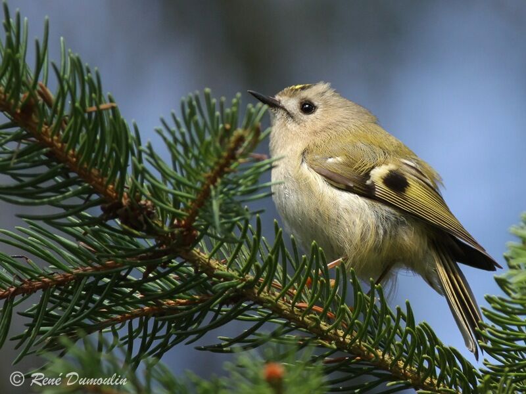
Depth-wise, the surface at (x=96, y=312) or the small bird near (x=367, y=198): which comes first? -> I'd say the surface at (x=96, y=312).
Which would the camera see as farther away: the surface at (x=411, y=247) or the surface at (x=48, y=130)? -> My answer is the surface at (x=411, y=247).
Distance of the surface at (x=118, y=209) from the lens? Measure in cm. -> That's 14.7 cm.
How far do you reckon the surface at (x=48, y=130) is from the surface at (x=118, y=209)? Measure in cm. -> ~1.6 cm
